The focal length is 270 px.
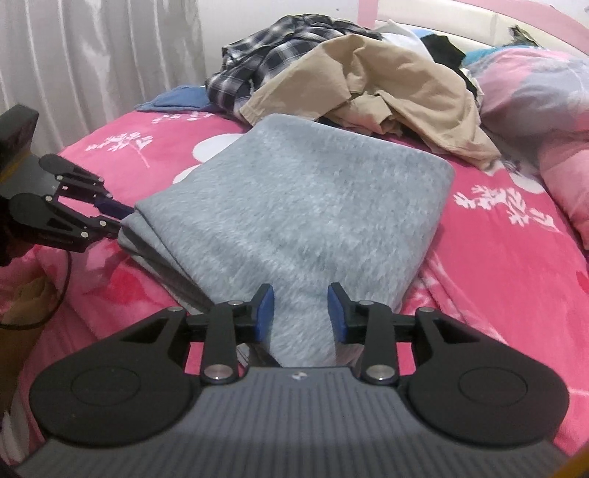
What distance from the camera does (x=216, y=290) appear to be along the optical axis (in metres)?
0.143

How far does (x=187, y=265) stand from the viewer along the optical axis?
150 millimetres

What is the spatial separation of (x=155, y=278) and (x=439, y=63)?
2.020 ft

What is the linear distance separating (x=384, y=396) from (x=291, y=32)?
1.920ft

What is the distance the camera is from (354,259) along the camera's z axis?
0.150 meters

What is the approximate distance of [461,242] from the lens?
0.677 ft

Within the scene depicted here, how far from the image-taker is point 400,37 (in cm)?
45.0

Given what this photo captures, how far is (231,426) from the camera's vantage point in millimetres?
41

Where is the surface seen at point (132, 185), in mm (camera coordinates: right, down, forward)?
(-205, -63, 296)

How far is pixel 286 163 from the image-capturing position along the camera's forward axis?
21.8 cm

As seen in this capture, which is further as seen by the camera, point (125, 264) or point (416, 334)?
point (125, 264)

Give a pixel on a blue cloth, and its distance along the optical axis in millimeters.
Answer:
(177, 101), 542 millimeters

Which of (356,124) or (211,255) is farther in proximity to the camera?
(356,124)

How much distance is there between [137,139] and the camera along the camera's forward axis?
0.415 m

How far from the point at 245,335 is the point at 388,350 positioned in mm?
47

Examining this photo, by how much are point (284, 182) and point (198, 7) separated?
1.939 metres

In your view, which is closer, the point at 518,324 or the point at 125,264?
the point at 518,324

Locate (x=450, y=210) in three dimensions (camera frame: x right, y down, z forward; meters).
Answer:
(0.149, -0.025, 0.240)

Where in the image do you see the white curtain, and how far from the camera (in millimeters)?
(92,55), 856 millimeters
